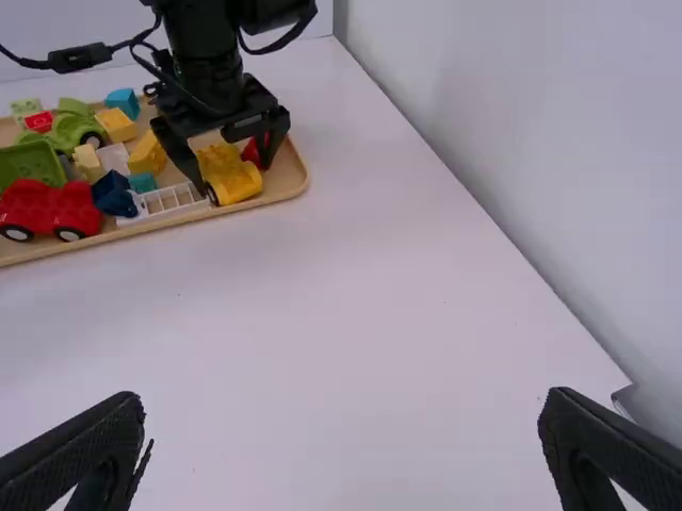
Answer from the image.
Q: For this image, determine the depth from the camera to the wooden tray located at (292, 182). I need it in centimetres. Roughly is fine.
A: 50 centimetres.
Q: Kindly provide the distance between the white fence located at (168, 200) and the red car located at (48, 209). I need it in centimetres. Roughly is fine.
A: 11 centimetres.
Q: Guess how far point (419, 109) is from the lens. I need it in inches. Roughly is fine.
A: 24 inches.
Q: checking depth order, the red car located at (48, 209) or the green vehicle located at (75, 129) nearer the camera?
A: The red car.
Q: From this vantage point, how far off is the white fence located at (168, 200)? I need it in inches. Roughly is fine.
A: 18 inches.
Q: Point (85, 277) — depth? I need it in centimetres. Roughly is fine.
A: 41 centimetres.
